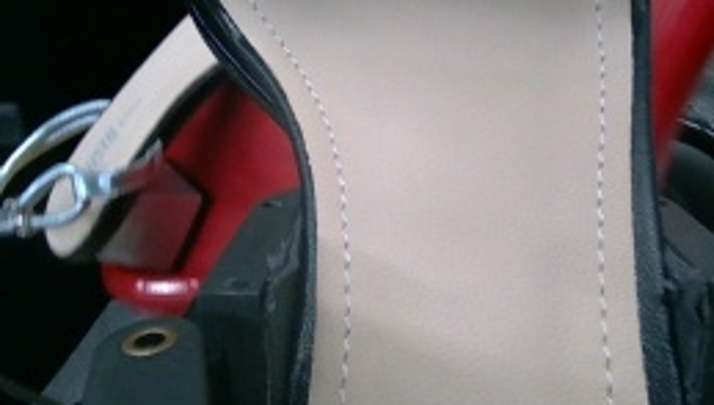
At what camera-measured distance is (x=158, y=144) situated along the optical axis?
0.266 m

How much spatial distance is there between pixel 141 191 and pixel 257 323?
8.85 inches

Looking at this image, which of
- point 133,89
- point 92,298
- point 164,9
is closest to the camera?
point 133,89

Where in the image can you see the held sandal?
(472, 208)

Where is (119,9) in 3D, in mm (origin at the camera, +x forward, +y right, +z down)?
(1268, -484, -398)

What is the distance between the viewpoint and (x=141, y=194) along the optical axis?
27.7cm

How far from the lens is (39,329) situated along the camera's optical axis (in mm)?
1367

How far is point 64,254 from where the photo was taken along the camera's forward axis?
0.272 m

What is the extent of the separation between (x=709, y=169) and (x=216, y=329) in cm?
33.7

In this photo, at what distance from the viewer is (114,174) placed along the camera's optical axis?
0.247 metres

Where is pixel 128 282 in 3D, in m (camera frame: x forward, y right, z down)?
(0.301, -0.110, 0.039)

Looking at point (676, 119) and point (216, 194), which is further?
point (216, 194)

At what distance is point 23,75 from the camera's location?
3.856ft

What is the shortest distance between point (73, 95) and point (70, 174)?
113.5 cm

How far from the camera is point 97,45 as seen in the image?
1.263 metres

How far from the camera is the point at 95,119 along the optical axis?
0.305 meters

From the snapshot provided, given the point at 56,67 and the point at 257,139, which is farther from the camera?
the point at 56,67

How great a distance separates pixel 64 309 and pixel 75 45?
587mm
